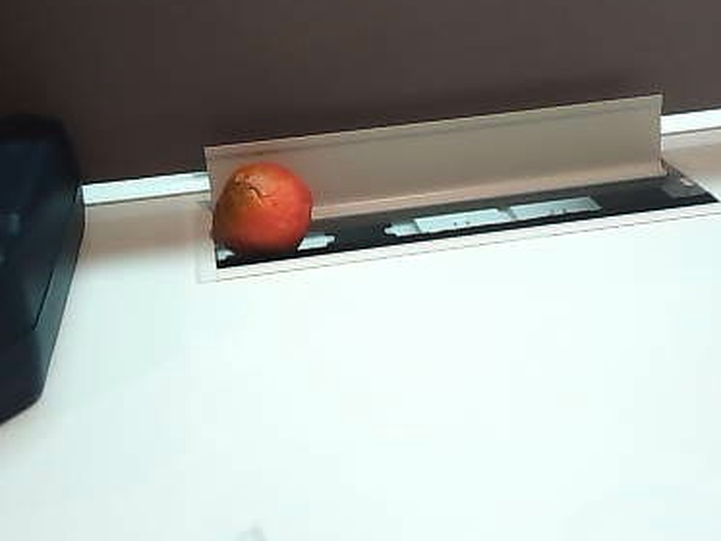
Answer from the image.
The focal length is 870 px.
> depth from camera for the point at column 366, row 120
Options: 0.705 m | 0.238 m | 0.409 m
0.705 m
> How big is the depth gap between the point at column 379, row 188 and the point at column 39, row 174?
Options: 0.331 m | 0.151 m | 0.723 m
0.151 m
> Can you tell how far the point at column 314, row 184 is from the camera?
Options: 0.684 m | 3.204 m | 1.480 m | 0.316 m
0.684 m
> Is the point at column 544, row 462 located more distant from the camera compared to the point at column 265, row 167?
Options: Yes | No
No
